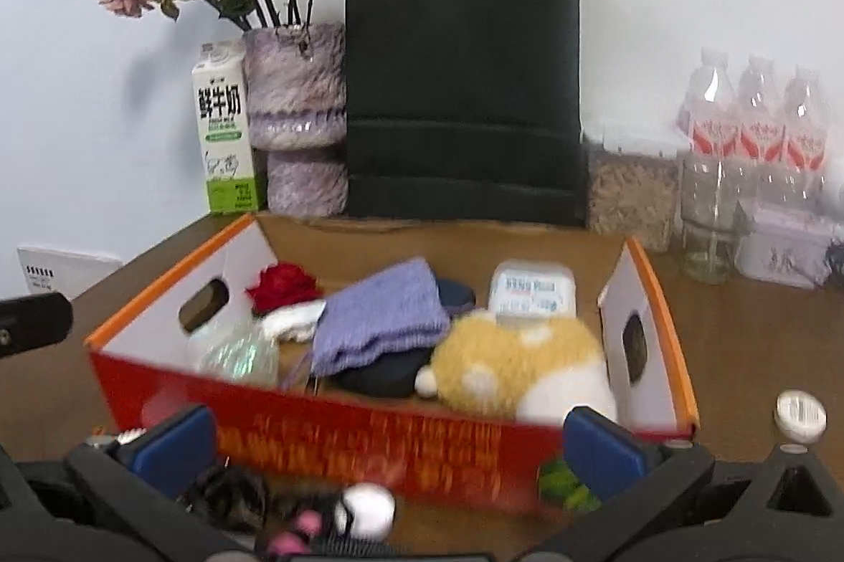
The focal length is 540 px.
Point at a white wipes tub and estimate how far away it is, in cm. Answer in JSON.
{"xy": [533, 288], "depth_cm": 37.1}
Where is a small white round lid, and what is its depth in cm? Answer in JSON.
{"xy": [800, 411], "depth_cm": 27.3}
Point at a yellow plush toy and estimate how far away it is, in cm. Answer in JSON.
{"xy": [515, 357], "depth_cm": 29.0}
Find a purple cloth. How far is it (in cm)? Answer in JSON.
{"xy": [383, 314], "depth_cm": 34.6}
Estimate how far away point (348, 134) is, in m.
0.578
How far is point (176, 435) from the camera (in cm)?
10.7
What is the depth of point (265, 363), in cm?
32.0
